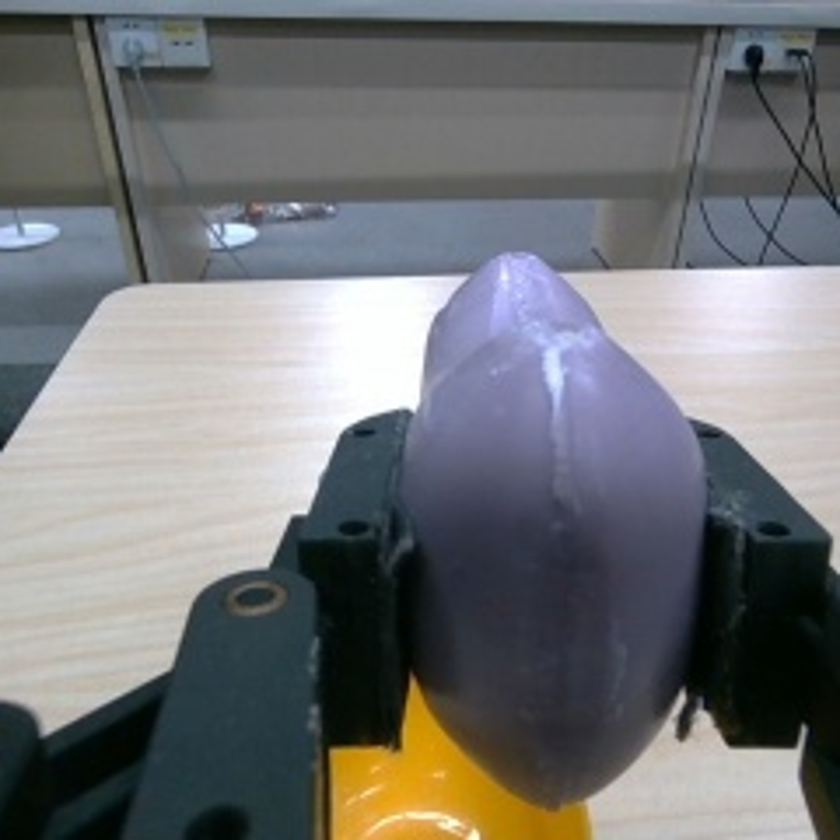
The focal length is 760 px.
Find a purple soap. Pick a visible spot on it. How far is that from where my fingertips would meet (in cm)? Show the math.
Where the fingertips would meet: pixel (533, 471), depth ≈ 11.4 cm
Purple soap: pixel (554, 470), depth ≈ 7.0 cm
Forward = object depth - fingertip depth = 7.0 - 11.4 = -4.4 cm
Right of the fingertips ≈ -0.2 cm
Down from the fingertips ≈ -0.3 cm
Distance = √(forward² + right² + down²) = √((-4.4)² + (-0.2)² + (-0.3)²) = 4.4 cm
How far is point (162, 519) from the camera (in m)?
0.291
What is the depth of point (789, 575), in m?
0.075
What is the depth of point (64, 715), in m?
0.217
